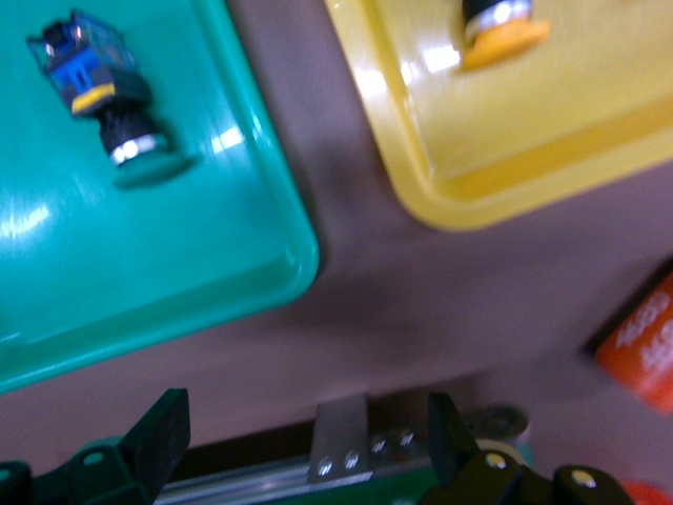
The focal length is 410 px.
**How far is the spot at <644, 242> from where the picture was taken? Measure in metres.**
Approximately 0.231m.

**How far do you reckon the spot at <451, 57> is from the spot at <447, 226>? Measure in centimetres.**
About 8.8cm apart.

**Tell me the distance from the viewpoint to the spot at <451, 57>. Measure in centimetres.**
Looks like 20.9cm.

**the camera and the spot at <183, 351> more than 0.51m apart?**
nope

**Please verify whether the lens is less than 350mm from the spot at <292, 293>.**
yep

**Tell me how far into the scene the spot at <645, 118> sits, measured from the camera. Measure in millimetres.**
The camera is 203mm from the spot at <645, 118>.

